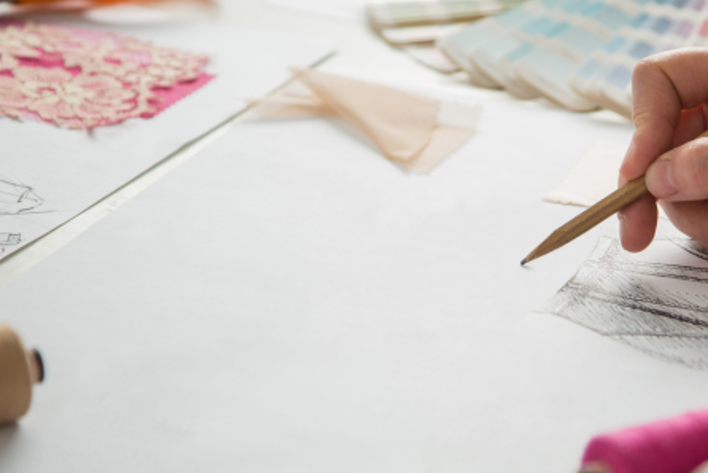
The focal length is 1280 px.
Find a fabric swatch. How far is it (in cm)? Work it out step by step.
Location: (382, 117)
Edges: (256, 101), (470, 137)
Apparent size = sqrt((470 - 256)^2 + (137 - 101)^2) = 217 px
True size: about 11.2 cm
Distance = focal length * true size / apparent size = 1280 * 11.2 / 217 = 66.1 cm
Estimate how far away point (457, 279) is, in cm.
51.7
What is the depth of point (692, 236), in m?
0.549
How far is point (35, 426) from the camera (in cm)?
43.1
